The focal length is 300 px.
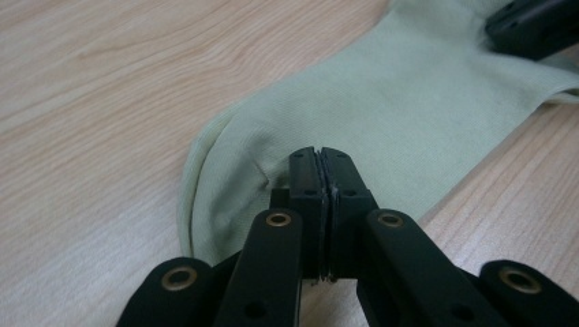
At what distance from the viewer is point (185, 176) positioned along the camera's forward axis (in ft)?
0.346

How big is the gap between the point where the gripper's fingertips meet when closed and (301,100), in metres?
0.032

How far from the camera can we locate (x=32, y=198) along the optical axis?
0.109 m

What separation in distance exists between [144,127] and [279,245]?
0.300 ft

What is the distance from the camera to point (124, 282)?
0.099m

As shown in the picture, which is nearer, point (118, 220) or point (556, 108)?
point (118, 220)

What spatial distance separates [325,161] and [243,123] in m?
0.032

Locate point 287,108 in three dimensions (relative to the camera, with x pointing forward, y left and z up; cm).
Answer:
(11.0, 0.1, 2.1)

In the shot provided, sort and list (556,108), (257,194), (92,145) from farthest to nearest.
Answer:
1. (556,108)
2. (92,145)
3. (257,194)

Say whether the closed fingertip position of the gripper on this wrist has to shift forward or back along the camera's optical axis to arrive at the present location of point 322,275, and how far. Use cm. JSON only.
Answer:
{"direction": "back", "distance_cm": 3.4}

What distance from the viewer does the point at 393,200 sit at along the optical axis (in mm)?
99

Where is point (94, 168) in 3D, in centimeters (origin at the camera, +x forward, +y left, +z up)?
(11.5, 7.6, -0.2)

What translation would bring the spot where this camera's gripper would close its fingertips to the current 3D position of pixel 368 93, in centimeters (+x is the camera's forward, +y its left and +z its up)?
(0.5, -2.2, 3.6)

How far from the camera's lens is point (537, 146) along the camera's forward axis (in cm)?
13.0

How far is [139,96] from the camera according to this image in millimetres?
130

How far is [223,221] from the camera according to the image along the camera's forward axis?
9.4cm

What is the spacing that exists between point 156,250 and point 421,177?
0.096m

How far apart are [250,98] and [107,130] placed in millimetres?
61

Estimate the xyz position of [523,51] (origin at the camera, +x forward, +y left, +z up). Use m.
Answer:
(0.120, -0.096, 0.046)

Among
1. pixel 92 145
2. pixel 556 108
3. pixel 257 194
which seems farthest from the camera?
pixel 556 108

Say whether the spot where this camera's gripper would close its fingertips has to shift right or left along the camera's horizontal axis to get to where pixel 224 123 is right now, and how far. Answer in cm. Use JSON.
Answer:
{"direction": "left", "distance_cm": 3.3}

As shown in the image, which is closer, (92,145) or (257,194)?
(257,194)

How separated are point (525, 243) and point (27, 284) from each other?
17.6 cm

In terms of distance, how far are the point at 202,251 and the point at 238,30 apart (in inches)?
4.44

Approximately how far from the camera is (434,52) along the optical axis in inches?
5.18

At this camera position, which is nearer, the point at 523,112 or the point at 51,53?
the point at 523,112

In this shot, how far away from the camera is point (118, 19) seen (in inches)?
5.87
